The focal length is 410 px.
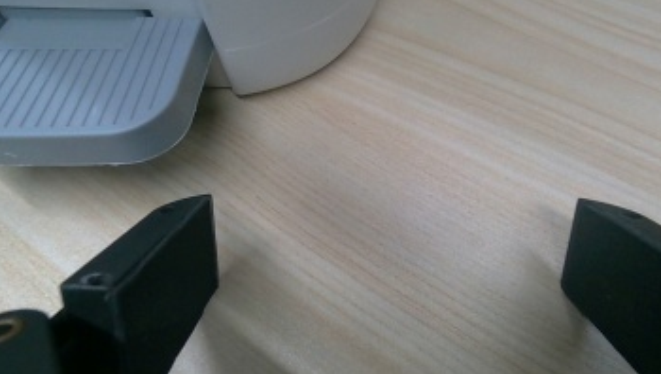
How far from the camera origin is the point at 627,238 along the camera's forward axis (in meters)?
0.070

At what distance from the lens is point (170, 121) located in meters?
0.093

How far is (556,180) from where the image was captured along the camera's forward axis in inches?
4.40

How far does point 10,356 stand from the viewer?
4.7 centimetres

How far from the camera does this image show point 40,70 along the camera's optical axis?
0.096 m

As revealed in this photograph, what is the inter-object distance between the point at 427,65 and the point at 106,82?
0.304 ft

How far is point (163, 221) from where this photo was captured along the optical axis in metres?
0.071

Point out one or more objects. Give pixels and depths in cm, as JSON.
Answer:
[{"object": "grey pedal", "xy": [65, 91], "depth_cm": 9.3}]

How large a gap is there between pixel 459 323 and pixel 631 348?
0.034 m

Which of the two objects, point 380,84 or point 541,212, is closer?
point 541,212

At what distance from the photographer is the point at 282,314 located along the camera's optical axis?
9.8 centimetres

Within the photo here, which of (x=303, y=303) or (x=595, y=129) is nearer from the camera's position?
(x=303, y=303)

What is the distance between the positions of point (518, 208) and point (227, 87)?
9.3cm

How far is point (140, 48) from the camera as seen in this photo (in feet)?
0.326

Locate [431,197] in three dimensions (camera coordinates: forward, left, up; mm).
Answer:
(111, -28, -3)

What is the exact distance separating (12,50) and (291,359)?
0.321 ft

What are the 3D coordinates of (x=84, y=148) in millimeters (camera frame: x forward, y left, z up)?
(90, 53, 8)

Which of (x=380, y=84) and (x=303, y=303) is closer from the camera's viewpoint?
(x=303, y=303)
